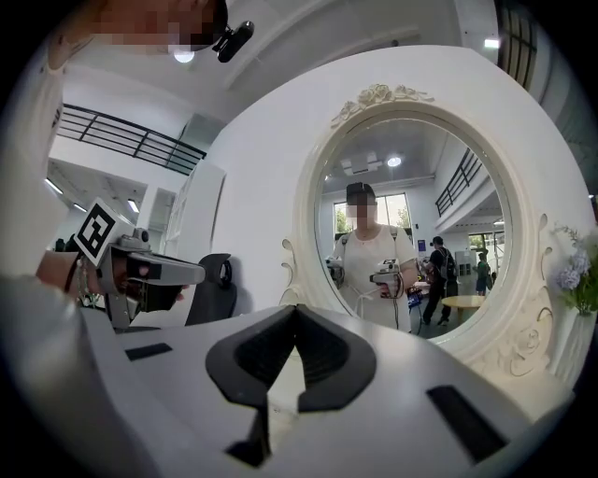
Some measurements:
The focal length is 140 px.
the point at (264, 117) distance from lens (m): 0.904
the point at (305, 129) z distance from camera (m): 0.537
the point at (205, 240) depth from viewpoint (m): 0.982
